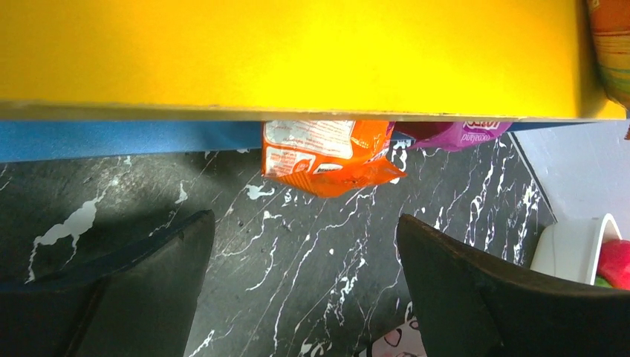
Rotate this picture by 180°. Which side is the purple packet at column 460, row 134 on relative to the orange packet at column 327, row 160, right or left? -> left
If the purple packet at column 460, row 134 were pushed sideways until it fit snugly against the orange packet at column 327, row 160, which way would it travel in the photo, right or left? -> left
